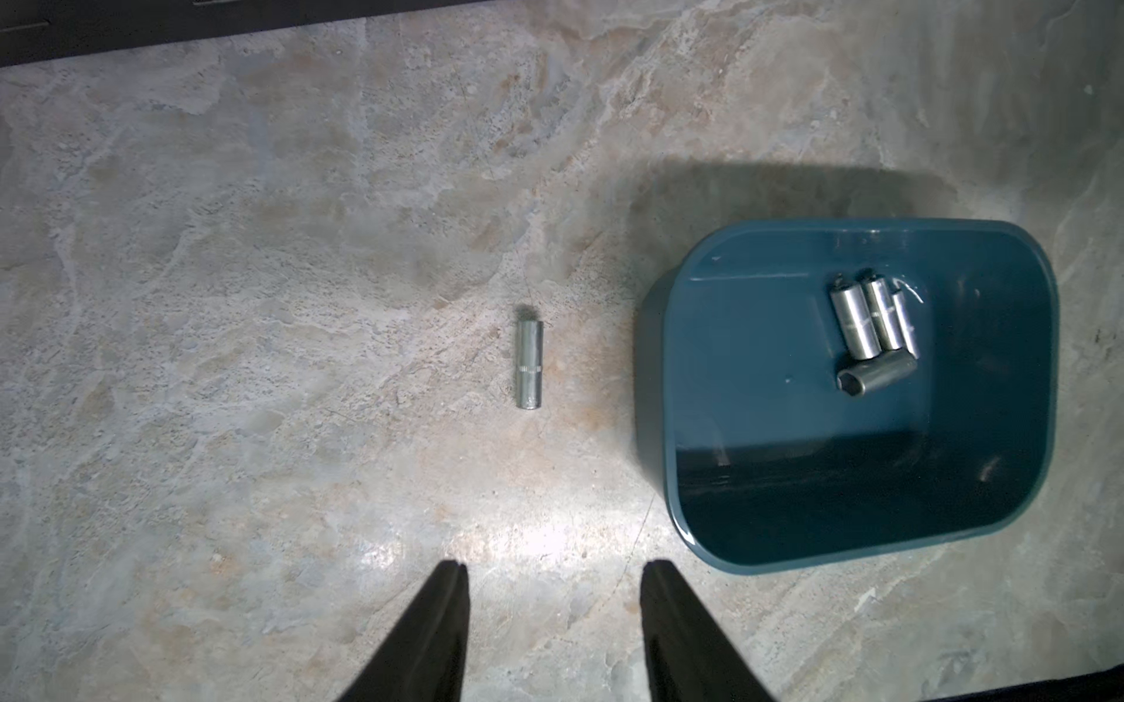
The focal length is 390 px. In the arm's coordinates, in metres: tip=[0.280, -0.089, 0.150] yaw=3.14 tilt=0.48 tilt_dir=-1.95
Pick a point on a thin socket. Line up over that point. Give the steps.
Thin socket: pixel (528, 354)
Where the gripper would land: (512, 440)
Error right in the picture ≈ 0.008 m
Error up in the picture ≈ 0.048 m
Picture right, in the arm's axes = (cos(yaw), sin(yaw)) = (cos(3.14), sin(3.14)) = (-1.000, 0.002)
Picture up, in the arm's axes = (-sin(yaw), cos(yaw)) = (-0.002, -1.000)
Move = error right · picture right + error up · picture up = 0.008 · (-1.000, 0.002) + 0.048 · (-0.002, -1.000) = (-0.008, -0.048) m
Goal = tip + move = (0.280, -0.089) + (-0.008, -0.048) = (0.272, -0.137) m
Length of the move = √((-0.008)² + (-0.048)²) = 0.049 m
Lined up already (within 0.02 m)? 0.049 ≥ 0.02, so no
